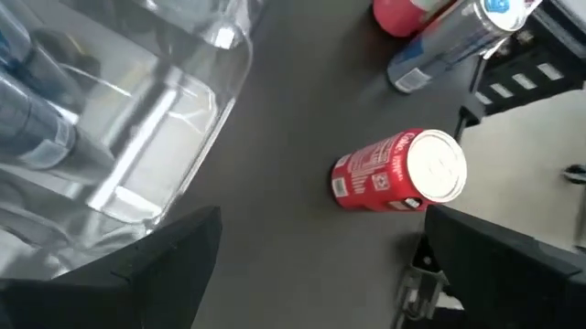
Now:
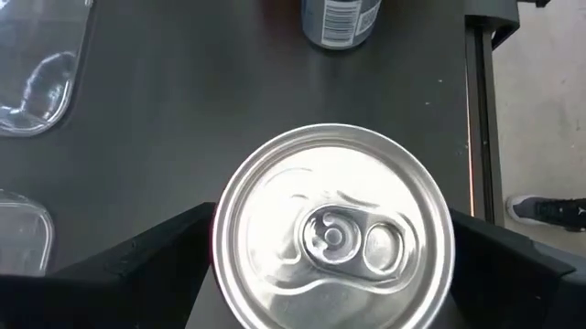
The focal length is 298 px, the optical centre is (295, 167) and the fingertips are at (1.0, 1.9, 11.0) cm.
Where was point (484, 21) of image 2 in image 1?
[467, 113]
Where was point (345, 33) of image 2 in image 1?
[411, 86]
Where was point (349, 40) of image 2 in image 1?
[409, 89]
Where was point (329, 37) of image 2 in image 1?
[402, 83]
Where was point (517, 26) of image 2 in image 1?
[478, 123]
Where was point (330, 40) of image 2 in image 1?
[400, 84]
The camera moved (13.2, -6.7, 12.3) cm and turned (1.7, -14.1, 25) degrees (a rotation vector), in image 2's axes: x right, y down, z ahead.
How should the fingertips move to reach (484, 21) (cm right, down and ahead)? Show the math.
In image 1: (467, 113)
Lens distortion: small
With the camera's turn undone = (467, 113) rotated by (-1.7, 14.1, -25) degrees = (530, 16)
Disparity in x = 530 - 484 = 46 px
Pixels from centre = 530 - 295 = 235 px
Depth = (focal length · move right - pixels from centre · move ahead) / disparity = (298 · 13.2 - 235 · 12.3) / 46 = (3933.6 - 2890.5) / 46 = 1043.1 / 46 = 22.7 cm
Right of the camera ≈ 14.7 cm
Down from the camera ≈ -11.3 cm
Offset = (right, down, depth) - fingertips = (14.7, -11.3, 22.7) - (1.0, 1.9, 11.0) = (13.7, -13.2, 11.7) cm
Is that point where the fingertips would close? no
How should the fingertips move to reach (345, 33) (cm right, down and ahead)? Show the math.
In image 1: (411, 86)
Lens distortion: small
With the camera's turn undone = (411, 86) rotated by (-1.7, 14.1, -25) degrees = (450, 23)
Disparity in x = 450 - 345 = 105 px
Pixels from centre = 450 - 295 = 155 px
Depth = (focal length · move right - pixels from centre · move ahead) / disparity = (298 · 13.2 - 155 · 12.3) / 105 = (3933.6 - 1906.5) / 105 = 2027.1 / 105 = 19.3 cm
Right of the camera ≈ 3.3 cm
Down from the camera ≈ -8.8 cm
Offset = (right, down, depth) - fingertips = (3.3, -8.8, 19.3) - (1.0, 1.9, 11.0) = (2.3, -10.7, 8.3) cm
Is that point where the fingertips would close? no
